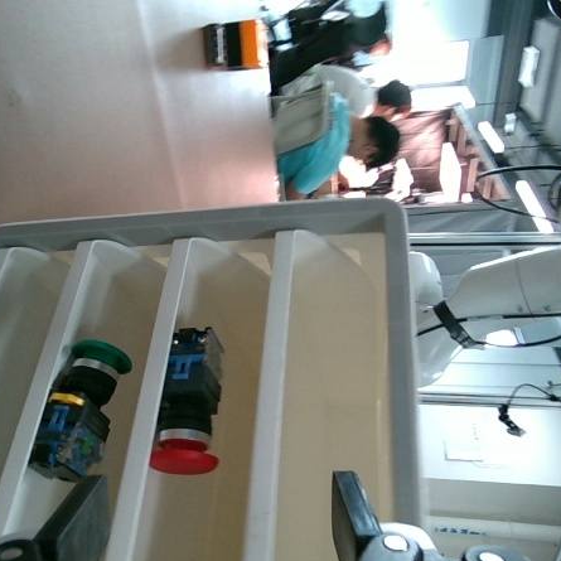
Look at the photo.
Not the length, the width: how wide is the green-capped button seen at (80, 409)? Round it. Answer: 4 centimetres.
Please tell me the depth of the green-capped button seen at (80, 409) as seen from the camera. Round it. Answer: 27 centimetres.
